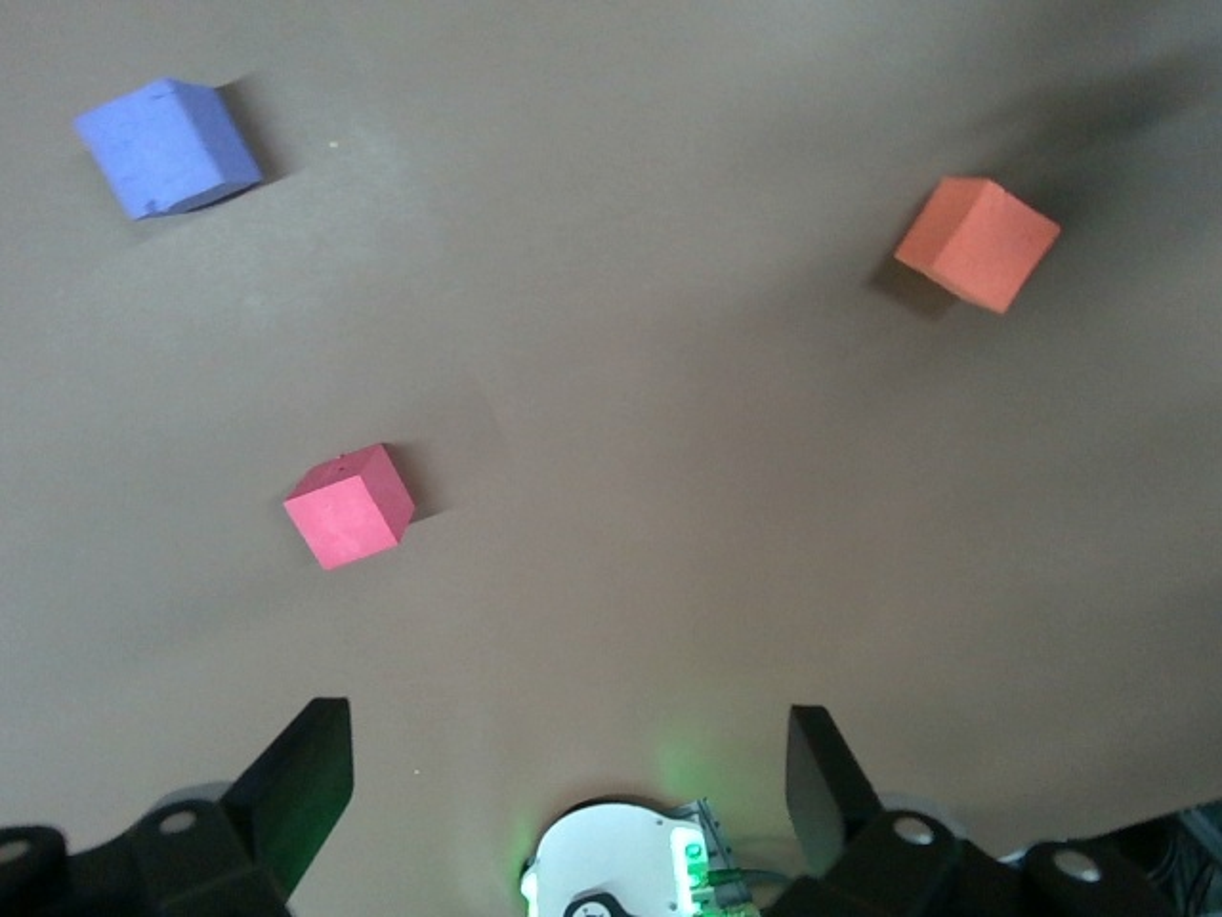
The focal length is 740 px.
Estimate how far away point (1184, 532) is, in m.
0.613
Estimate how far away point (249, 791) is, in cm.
11.6
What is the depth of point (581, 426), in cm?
55.5
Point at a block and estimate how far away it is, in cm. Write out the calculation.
Location: (167, 148)
Edge pixels: (108, 179), (229, 119)
Size in pixels = √((229 − 108)² + (179 − 119)²) = 135 px
Actual size ≈ 7.9 cm
Depth = focal length × actual size ÷ size in pixels = 740 × 7.9 ÷ 135 = 43.3 cm
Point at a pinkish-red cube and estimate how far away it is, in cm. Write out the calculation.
Location: (350, 507)
Edge pixels: (302, 535), (401, 481)
Size in pixels = √((401 − 302)² + (535 − 481)²) = 113 px
Actual size ≈ 7.8 cm
Depth = focal length × actual size ÷ size in pixels = 740 × 7.8 ÷ 113 = 51.1 cm
